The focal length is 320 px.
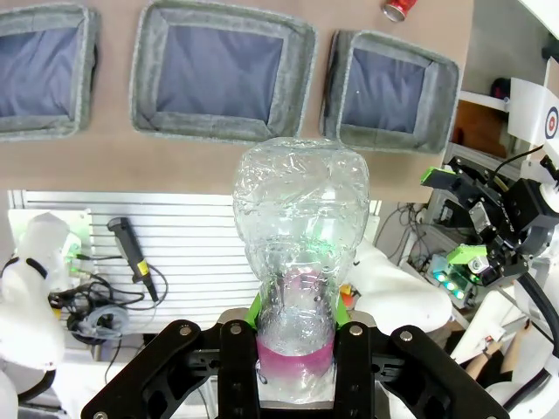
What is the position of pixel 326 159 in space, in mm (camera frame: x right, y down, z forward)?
(21, -23, 127)

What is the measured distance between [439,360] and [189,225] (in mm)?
659

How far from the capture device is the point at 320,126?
22.76 inches

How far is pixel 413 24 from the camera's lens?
1.789ft

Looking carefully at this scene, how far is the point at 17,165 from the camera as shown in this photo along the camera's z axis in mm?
448

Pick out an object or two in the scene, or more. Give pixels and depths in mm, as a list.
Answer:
- pink label (297,360): 111 mm

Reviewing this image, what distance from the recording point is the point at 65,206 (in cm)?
56.5

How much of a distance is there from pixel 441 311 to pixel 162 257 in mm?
628

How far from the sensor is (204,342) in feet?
0.37

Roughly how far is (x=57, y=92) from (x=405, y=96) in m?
0.68

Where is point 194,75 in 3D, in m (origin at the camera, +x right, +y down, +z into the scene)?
(-0.143, -0.253, 0.520)

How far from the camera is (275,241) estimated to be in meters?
0.12

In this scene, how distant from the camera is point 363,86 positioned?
565mm

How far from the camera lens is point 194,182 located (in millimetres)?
611

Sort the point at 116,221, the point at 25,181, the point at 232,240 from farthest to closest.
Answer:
1. the point at 232,240
2. the point at 116,221
3. the point at 25,181

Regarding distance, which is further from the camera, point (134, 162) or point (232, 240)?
point (232, 240)

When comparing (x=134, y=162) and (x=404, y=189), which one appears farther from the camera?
(x=404, y=189)

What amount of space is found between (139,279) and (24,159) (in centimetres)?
36.7
